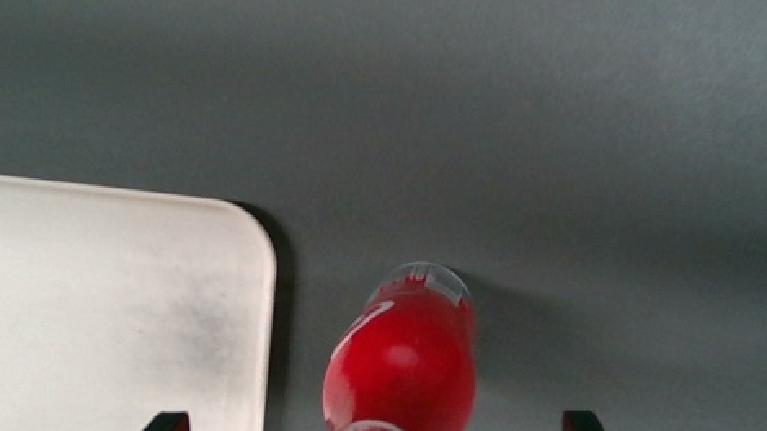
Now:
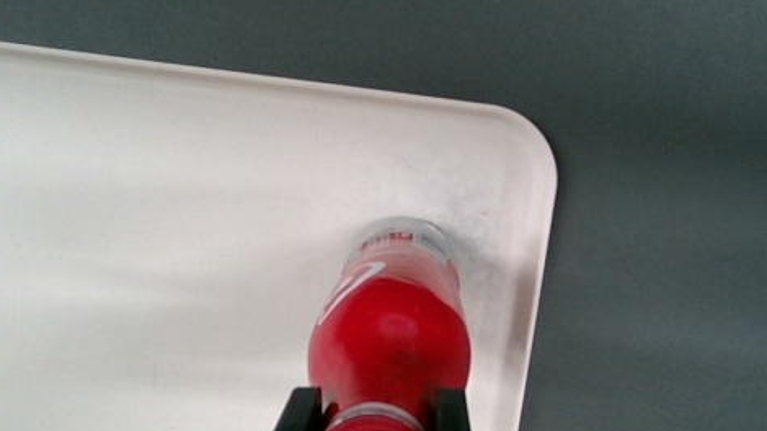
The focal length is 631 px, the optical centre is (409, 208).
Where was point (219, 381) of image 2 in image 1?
out of view
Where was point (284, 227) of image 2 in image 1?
[44, 309]
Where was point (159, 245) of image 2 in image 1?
out of view
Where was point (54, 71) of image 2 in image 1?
out of view
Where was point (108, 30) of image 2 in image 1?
out of view
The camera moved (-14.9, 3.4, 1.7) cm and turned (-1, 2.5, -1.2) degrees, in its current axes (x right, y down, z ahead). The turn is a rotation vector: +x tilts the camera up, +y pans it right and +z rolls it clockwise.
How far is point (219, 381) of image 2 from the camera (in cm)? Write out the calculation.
In image 1: out of view, so can't triangulate
Depth by eye ~ 31.7 cm
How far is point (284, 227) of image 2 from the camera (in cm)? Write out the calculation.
In image 1: (44, 309)
Lens distortion: small
Without the rotation = (44, 309) rotated by (1, -2.5, 1.2) degrees = (5, 292)
Parallax in x = 5 - 284 = -279 px
Pixels from centre = 5 - 409 = -404 px
Depth = (focal length * move right - pixels from centre * move ahead) / parallax = (631 * (-14.9) - (-404) * 1.7) / (-279) = (-9401.9 - (-686.8)) / (-279) = -8715.1 / (-279) = 31.2 cm
